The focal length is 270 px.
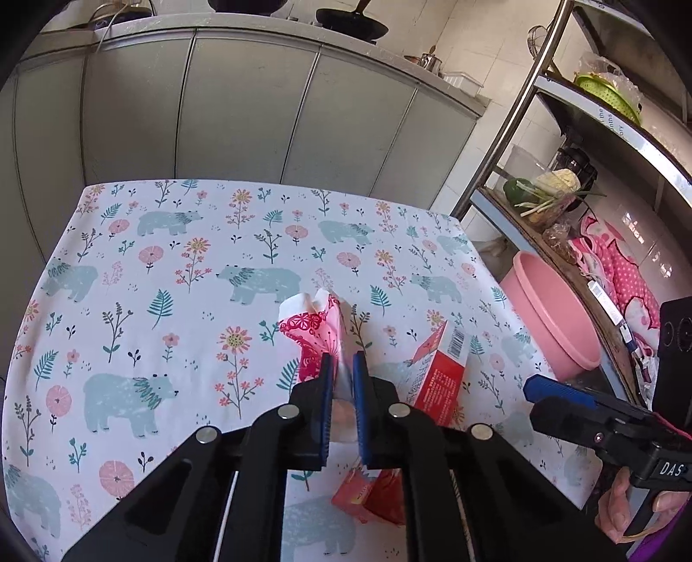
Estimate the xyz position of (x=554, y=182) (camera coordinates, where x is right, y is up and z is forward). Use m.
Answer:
(0.503, 0.268, 0.448)

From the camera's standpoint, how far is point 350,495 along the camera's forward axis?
9.7 cm

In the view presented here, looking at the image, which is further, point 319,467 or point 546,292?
point 546,292

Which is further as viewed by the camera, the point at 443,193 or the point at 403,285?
the point at 443,193

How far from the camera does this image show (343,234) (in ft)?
0.914

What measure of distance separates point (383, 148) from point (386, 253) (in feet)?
2.835

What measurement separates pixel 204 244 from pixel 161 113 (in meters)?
0.765

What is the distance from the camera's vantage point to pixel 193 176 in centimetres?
76.3

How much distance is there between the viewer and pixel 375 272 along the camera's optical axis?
255mm

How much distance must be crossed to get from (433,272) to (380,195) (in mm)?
944

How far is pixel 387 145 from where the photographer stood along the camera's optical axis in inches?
37.11

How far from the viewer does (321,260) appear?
239mm

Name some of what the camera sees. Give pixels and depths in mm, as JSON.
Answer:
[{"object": "bench", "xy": [172, 281], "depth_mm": 169}, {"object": "crumpled wrapper", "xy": [317, 328], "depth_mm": 152}]

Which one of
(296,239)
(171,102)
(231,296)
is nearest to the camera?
(231,296)

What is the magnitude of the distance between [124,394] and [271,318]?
0.373ft

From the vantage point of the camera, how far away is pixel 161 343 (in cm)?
13.8

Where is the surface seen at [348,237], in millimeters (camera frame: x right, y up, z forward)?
(4, 60, 277)

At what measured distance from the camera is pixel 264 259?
216 mm
